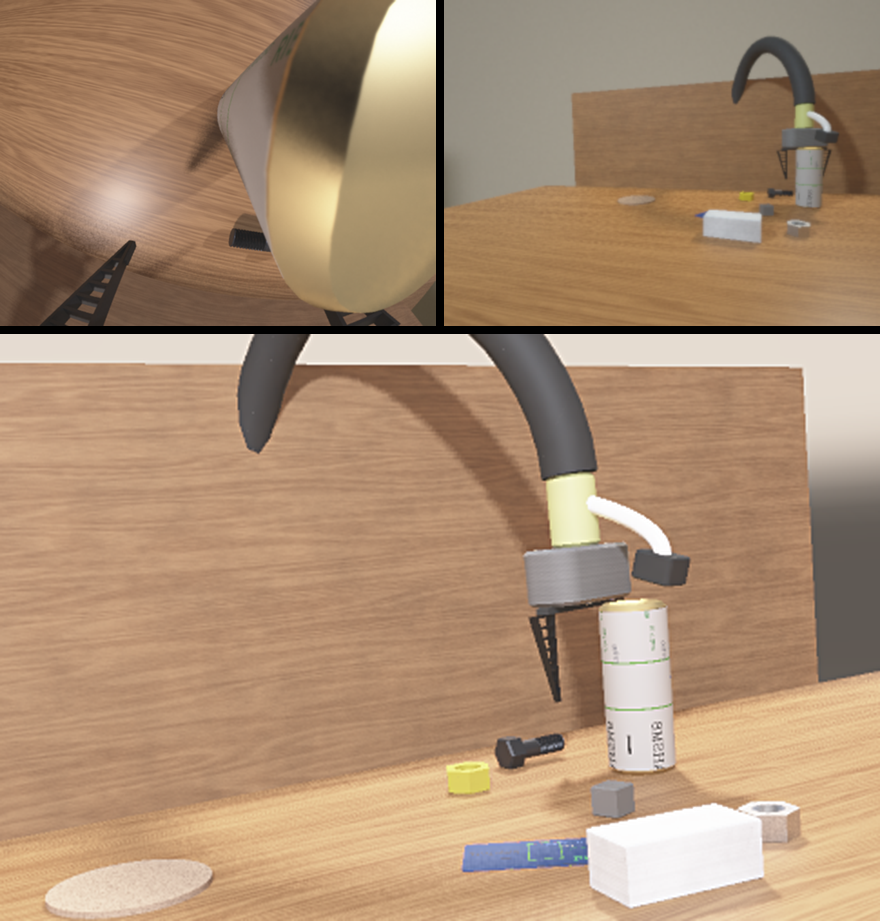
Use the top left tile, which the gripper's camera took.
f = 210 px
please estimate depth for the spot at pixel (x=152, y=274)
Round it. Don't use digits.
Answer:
seven inches
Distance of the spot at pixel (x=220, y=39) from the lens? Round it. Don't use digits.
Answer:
five inches
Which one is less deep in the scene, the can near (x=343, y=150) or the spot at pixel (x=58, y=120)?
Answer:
the can near (x=343, y=150)
